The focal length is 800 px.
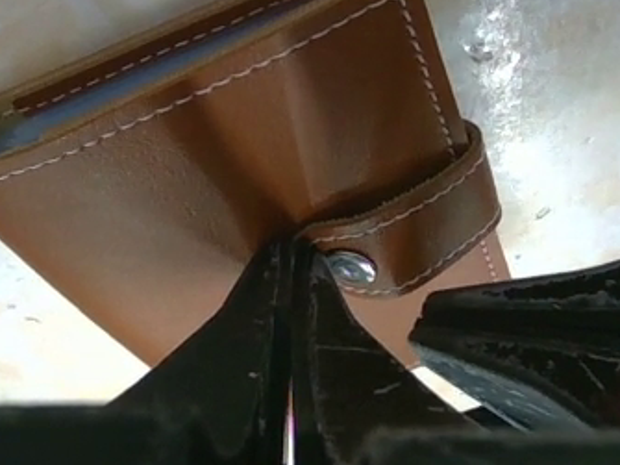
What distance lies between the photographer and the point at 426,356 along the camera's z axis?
14.0 cm

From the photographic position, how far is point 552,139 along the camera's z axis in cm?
16.4

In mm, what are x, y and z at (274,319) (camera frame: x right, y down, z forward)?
(-5, 11, 105)

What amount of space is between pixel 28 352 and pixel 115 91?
8.3 cm

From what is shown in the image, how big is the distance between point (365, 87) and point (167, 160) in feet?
0.106

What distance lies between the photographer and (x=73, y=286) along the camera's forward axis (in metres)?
0.138

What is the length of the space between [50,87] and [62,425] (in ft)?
0.316

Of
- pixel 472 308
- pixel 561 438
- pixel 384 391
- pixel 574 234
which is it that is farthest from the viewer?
pixel 574 234

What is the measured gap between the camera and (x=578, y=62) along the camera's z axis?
0.148 m

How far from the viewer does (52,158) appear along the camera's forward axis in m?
0.115

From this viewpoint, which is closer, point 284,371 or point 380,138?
point 284,371

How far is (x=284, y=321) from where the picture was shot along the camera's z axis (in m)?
0.104

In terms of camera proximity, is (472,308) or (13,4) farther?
(472,308)

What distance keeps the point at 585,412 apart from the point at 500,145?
7.2cm

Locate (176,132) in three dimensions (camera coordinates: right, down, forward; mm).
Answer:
(-20, -15, 117)

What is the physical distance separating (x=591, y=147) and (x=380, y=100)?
0.216 ft

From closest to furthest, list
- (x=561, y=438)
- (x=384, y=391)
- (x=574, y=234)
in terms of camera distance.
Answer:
1. (x=561, y=438)
2. (x=384, y=391)
3. (x=574, y=234)

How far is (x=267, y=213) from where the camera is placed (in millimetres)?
135

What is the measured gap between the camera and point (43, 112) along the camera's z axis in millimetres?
122

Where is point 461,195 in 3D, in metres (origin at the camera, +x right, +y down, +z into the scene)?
(0.027, -0.007, 0.142)

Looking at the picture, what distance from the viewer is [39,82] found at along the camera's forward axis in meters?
0.120

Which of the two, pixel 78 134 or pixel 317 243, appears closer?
pixel 78 134
